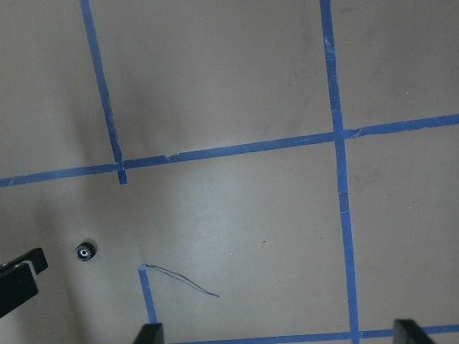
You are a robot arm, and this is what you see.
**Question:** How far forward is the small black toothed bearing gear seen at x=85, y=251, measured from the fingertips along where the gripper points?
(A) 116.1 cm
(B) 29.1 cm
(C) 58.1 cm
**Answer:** B

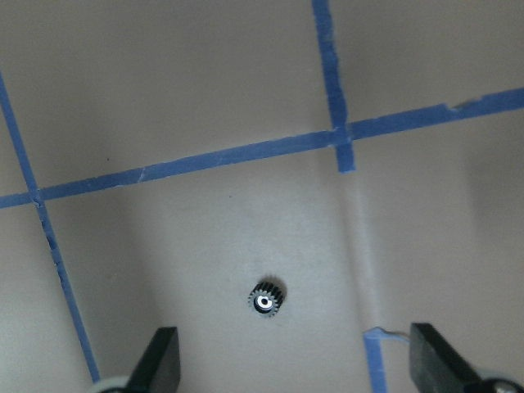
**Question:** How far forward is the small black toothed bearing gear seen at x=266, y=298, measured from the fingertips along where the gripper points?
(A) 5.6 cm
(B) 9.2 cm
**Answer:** B

